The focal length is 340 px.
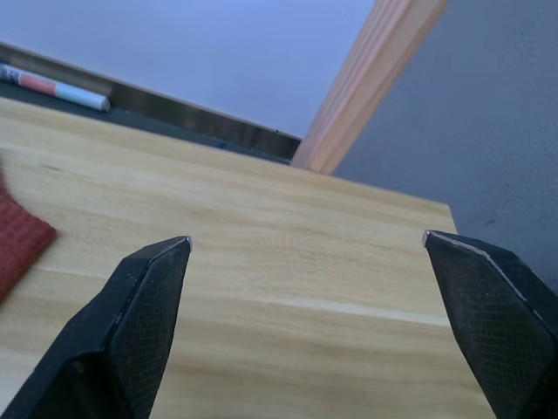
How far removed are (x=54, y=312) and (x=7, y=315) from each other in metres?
0.017

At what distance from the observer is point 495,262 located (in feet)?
0.240

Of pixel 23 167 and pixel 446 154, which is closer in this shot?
pixel 23 167

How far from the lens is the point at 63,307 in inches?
5.87

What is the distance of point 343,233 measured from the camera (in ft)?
0.716

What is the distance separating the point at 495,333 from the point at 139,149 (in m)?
0.211

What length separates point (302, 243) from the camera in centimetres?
20.4

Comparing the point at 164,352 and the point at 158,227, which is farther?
the point at 158,227

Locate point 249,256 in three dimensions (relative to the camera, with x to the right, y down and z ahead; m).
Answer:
(-0.017, 0.028, 0.190)

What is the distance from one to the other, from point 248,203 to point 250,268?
0.047 m

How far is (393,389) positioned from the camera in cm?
16.1

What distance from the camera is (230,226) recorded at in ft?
0.660

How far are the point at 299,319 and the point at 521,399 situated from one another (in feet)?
0.375

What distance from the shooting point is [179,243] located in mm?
94

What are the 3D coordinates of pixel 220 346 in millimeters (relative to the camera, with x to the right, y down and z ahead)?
(-28, 64, 156)

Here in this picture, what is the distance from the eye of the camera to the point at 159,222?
7.51 inches

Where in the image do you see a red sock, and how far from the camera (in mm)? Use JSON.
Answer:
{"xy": [17, 245], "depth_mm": 159}

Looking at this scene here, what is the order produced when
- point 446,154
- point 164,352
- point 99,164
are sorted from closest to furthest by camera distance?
point 164,352 → point 99,164 → point 446,154
